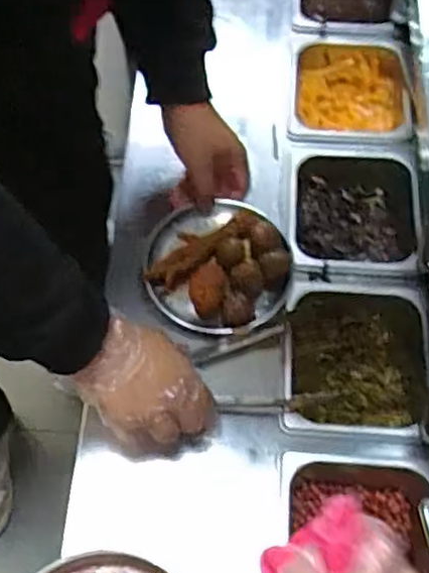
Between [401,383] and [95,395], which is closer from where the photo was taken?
[95,395]

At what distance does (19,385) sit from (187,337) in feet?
2.40

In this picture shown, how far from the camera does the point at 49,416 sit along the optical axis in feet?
4.38

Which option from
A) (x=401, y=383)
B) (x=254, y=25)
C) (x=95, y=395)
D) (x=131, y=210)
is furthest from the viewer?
(x=254, y=25)

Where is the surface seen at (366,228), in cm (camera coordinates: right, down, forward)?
(18.6, -7.0, 84.7)

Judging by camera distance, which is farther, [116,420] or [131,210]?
[131,210]

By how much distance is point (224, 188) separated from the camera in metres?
0.78

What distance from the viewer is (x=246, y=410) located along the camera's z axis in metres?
0.68

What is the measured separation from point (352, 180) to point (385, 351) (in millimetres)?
219

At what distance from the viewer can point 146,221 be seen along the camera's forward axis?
33.98 inches

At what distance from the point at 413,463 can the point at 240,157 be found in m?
0.38

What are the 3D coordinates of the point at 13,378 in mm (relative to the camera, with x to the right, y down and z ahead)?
(-397, 183, 1315)

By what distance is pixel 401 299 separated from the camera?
74.4cm

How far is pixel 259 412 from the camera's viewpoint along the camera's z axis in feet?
2.23

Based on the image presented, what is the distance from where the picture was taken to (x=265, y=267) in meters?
0.75

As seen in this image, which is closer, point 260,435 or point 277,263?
point 260,435

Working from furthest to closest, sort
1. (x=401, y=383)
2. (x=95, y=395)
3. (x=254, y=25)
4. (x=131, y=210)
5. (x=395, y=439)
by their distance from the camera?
(x=254, y=25)
(x=131, y=210)
(x=401, y=383)
(x=395, y=439)
(x=95, y=395)

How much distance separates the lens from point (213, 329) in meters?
0.72

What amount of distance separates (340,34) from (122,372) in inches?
23.64

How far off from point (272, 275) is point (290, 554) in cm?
34.4

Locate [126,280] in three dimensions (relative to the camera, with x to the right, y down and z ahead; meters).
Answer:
(-0.115, -0.006, 0.878)

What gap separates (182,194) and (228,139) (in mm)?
79

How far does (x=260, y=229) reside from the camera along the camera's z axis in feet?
2.46
